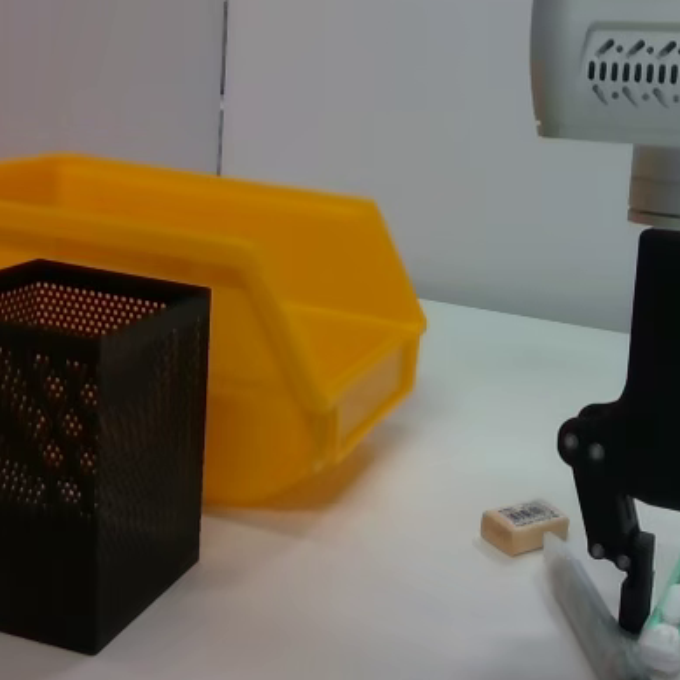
- For the shortest reach from an image edge to the eraser, should the arm enter from the right or left edge?
- Right
- In a list sorted by decreasing x-coordinate, would an object exactly at the image centre come before or after the eraser?
- After
